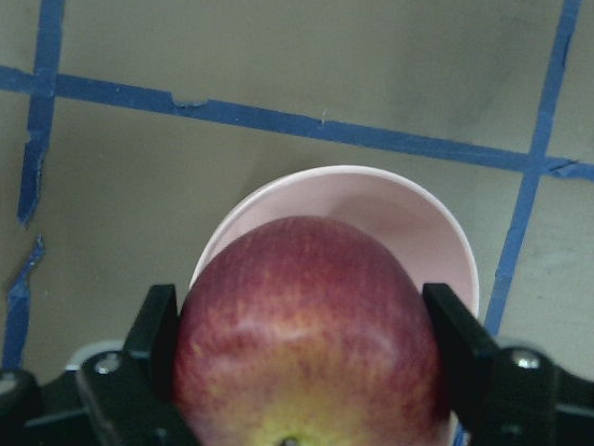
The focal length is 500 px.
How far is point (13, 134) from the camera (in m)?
0.22
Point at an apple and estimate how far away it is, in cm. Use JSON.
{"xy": [307, 346], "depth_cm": 11.4}
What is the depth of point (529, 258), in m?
0.27
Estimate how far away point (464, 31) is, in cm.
24.2
